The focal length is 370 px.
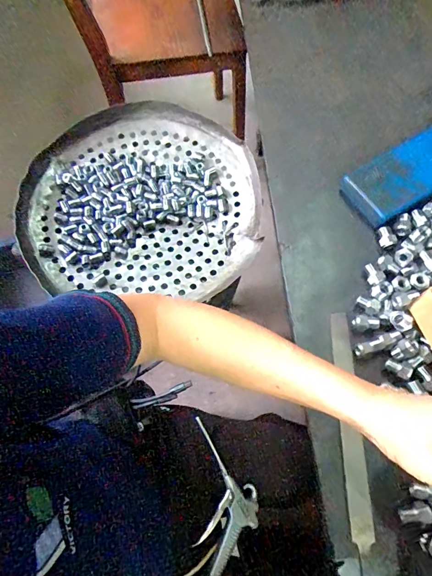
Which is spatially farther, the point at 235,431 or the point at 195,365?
the point at 235,431

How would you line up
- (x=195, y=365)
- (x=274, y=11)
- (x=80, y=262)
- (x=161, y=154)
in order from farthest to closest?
1. (x=274, y=11)
2. (x=161, y=154)
3. (x=80, y=262)
4. (x=195, y=365)

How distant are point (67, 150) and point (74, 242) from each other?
0.19 m

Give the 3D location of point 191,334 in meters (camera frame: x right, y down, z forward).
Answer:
(-0.021, 0.041, 0.323)

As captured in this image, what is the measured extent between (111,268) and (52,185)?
0.581 ft

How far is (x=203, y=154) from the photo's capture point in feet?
2.06

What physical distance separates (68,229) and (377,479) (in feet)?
1.78

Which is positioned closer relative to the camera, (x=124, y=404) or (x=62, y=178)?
(x=124, y=404)

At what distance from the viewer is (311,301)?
0.50 meters

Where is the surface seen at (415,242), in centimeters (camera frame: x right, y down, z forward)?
(26.9, -6.1, 49.4)

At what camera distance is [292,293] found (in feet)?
1.68

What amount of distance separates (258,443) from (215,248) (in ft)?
1.04

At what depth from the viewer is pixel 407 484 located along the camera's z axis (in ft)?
1.32

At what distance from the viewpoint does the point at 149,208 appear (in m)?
0.60

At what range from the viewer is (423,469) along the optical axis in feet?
0.84

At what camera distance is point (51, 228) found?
577mm

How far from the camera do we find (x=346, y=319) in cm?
47.3

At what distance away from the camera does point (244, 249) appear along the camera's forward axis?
56.3cm

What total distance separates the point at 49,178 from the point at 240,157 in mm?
323

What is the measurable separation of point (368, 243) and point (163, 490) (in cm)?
44.8

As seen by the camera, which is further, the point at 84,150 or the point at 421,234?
the point at 84,150

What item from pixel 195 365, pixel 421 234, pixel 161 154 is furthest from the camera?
pixel 161 154

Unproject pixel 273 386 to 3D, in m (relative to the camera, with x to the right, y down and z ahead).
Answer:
(0.049, 0.084, 0.314)
